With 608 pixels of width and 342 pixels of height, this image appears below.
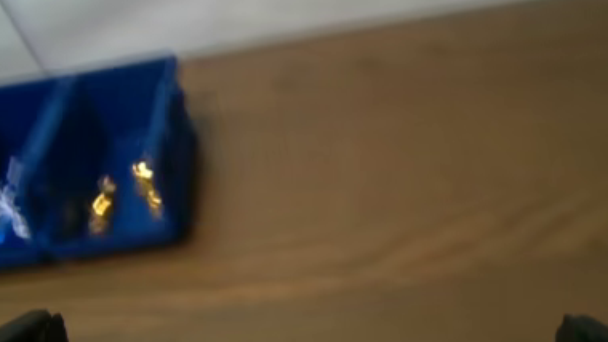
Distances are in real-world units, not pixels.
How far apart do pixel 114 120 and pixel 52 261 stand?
0.14 metres

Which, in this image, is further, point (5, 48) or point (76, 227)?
point (5, 48)

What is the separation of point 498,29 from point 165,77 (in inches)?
14.16

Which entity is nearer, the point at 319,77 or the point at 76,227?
the point at 76,227

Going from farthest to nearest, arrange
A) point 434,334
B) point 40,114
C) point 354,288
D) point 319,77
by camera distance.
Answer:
point 319,77
point 40,114
point 354,288
point 434,334

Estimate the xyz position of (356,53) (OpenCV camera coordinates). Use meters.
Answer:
(0.057, -0.129, 0.568)

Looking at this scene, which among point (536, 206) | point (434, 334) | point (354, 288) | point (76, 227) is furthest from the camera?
point (76, 227)

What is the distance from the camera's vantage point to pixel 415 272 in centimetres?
36.3

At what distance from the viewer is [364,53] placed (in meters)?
0.57

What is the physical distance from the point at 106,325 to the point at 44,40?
347 millimetres

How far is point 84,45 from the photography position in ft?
1.88

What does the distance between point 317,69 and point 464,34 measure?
16.6 cm

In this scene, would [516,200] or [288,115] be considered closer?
[516,200]

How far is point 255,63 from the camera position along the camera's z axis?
581mm

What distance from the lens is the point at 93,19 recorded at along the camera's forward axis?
55.4 cm

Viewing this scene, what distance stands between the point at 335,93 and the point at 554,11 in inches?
10.74

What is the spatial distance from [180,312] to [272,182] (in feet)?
0.43

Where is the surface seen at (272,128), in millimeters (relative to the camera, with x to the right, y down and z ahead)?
(-29, -40, 497)

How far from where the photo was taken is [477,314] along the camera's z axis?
33.4 centimetres

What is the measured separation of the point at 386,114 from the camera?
0.49 m

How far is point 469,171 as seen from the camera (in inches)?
16.56

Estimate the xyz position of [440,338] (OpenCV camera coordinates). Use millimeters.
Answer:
(85, 104, 327)

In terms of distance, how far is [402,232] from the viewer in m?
0.39
